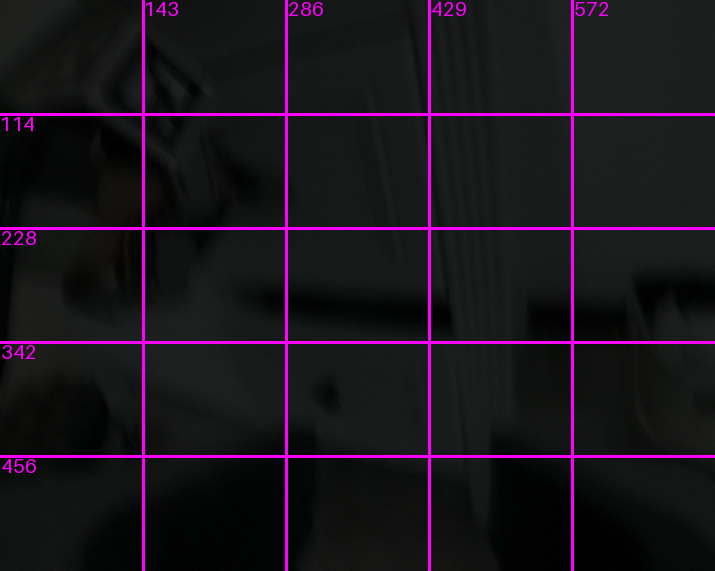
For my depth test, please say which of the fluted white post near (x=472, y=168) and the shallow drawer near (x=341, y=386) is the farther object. the shallow drawer
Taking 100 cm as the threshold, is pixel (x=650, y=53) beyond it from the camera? no
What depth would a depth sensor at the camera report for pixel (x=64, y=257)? It's roughly 18.9 cm from the lens.
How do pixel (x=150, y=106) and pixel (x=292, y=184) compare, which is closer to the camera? Pixel (x=150, y=106) is closer.
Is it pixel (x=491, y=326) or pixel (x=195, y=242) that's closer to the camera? I'd say pixel (x=195, y=242).
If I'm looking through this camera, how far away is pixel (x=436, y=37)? Looks like 22.2 cm.
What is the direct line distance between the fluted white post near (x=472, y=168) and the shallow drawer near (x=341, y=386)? I'd say 30.0 cm.
